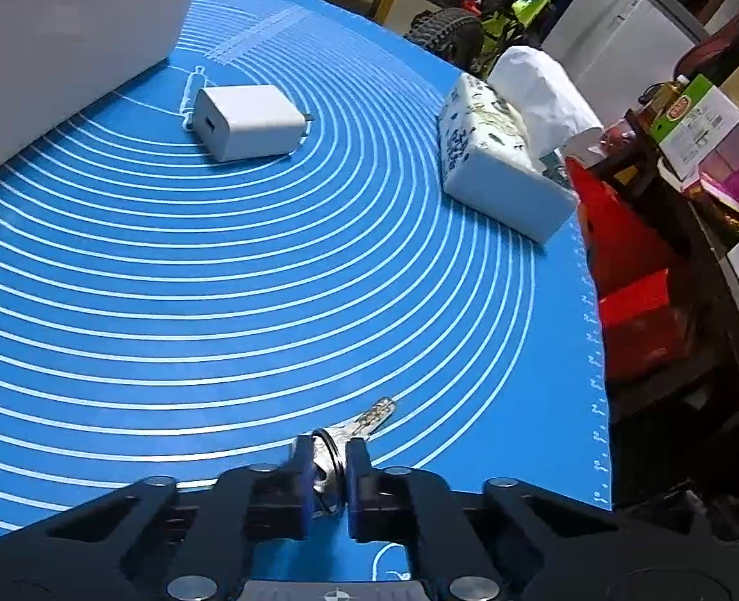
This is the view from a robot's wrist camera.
Does this frame include the blue mat?

yes

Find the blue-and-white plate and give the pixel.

blue-and-white plate not visible

Looking at this photo, is the spot at (x=493, y=282) or the spot at (x=637, y=464) farther from where the picture was taken?

spot at (x=637, y=464)

